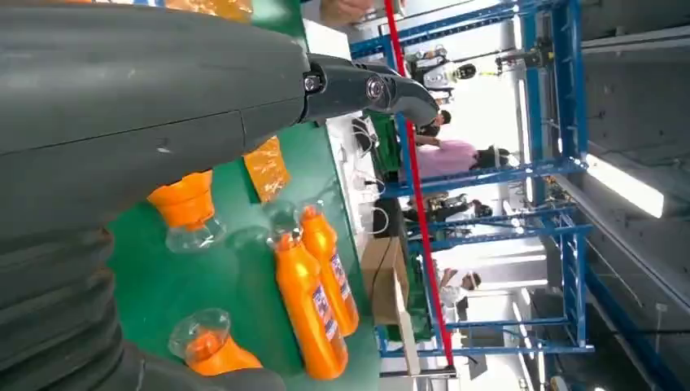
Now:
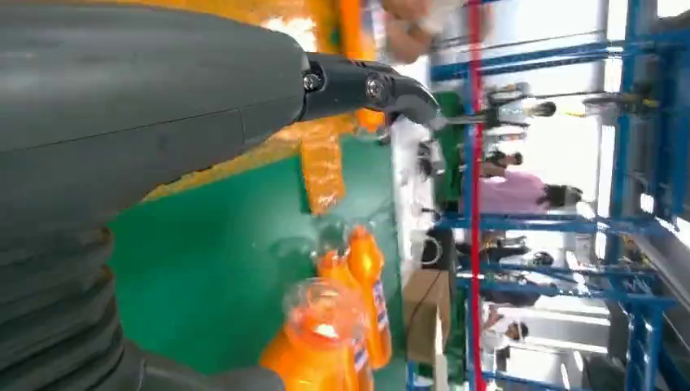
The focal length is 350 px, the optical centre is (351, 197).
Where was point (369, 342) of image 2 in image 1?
[337, 312]
